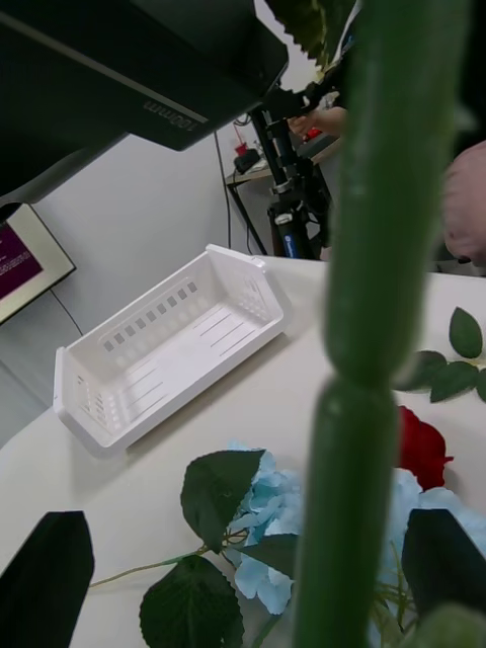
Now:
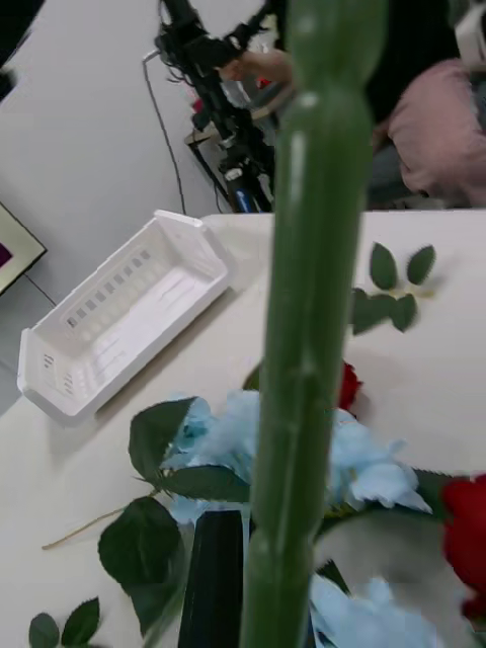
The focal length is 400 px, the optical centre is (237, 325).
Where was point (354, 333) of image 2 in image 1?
[433, 401]
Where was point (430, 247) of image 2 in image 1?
out of view
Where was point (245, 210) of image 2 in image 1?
[291, 255]
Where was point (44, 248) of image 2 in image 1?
[73, 266]
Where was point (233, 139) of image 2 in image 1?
[287, 185]
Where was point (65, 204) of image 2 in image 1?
[101, 226]
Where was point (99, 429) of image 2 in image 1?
[130, 465]
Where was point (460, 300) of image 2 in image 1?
out of view
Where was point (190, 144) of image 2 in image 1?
[229, 184]
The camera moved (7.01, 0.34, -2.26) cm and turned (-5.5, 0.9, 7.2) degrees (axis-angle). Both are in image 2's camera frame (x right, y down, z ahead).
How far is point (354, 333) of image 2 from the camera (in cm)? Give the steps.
In image 1: (433, 401)
Lens distortion: small
With the camera's turn undone = (433, 401) rotated by (5.5, -0.9, -7.2) degrees = (429, 337)
Shift in x = 429 − 354 = 75 px
Pixels from centre = 429 − 237 = 192 px
Depth = (focal length × move right − pixels from centre × move ahead) ÷ shift = (400 × 7.01 − 192 × (-2.26)) ÷ 75 = (2804 − (-433.92)) ÷ 75 = 3237.92 ÷ 75 = 43.2 cm
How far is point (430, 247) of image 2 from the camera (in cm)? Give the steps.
In image 1: out of view, so can't triangulate
Estimated depth ≈ 40.9 cm
